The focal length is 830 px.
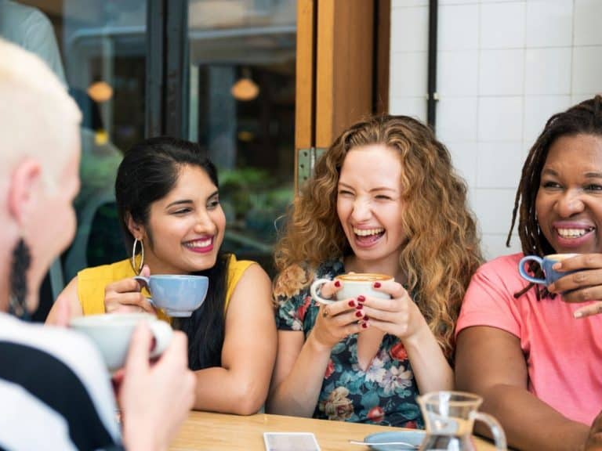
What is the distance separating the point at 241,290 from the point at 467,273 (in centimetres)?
62

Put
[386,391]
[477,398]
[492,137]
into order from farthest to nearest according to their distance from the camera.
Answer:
[492,137] → [386,391] → [477,398]

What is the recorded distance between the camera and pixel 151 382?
967 millimetres

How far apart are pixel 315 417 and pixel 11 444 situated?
139 centimetres

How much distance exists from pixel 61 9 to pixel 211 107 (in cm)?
104

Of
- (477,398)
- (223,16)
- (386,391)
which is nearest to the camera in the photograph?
(477,398)

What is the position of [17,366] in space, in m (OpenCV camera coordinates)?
(-0.28, 0.14, 0.81)

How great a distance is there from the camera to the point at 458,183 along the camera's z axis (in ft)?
7.64

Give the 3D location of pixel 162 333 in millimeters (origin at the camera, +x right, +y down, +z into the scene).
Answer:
(-170, 133, 1011)

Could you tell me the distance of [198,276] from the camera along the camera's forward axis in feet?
6.11

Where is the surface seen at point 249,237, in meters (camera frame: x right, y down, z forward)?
(-0.33, 0.08, 5.27)

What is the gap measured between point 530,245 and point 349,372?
551 mm

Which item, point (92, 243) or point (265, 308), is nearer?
point (265, 308)

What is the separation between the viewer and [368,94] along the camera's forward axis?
3033mm

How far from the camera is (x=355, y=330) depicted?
1.80 metres

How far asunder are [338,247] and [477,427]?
0.79 m

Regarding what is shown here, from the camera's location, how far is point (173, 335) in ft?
3.35

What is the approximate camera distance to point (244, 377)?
190 cm

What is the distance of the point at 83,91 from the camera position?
491 centimetres

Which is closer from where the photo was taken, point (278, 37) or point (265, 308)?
point (265, 308)

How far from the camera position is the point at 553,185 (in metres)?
1.93

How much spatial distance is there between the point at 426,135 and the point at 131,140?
3176 mm

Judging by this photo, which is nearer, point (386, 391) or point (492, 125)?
point (386, 391)
